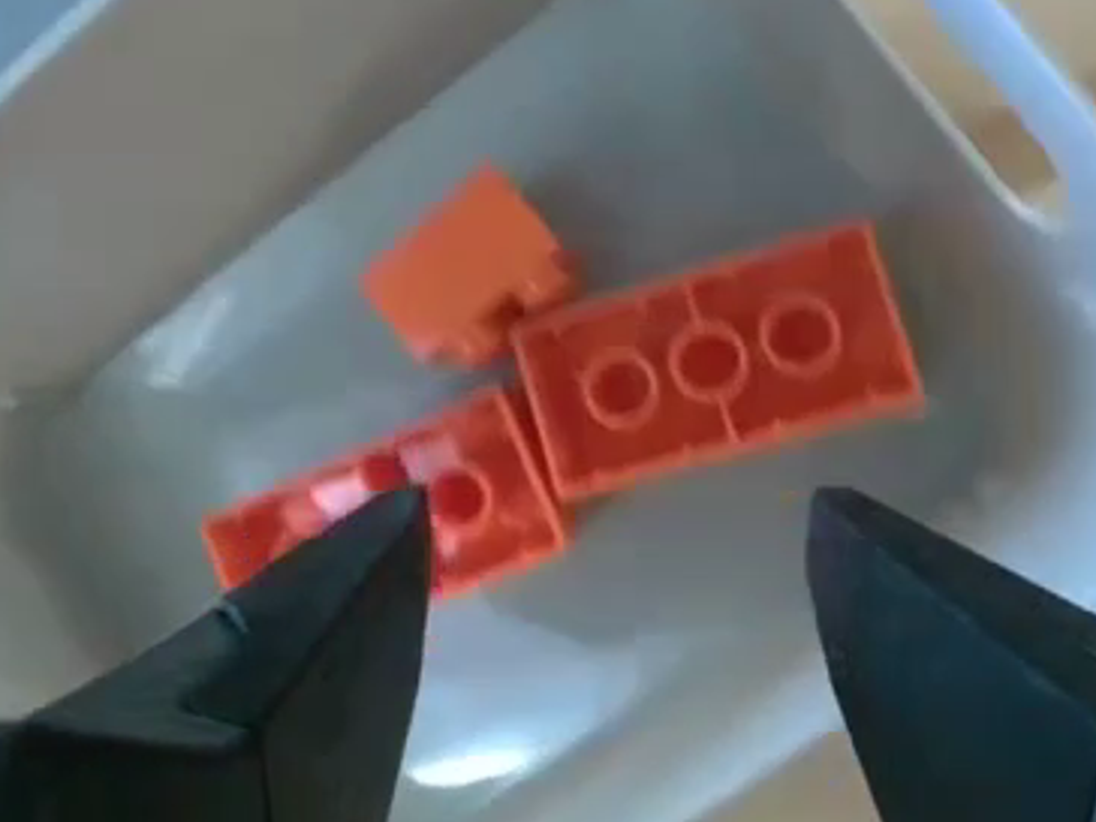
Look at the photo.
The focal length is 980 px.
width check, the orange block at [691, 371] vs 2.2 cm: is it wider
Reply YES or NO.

YES.

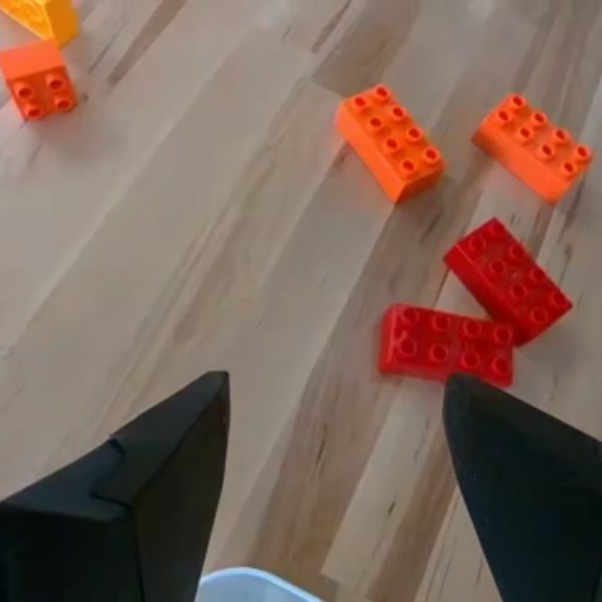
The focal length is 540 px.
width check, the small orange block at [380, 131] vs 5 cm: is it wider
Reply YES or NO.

NO.

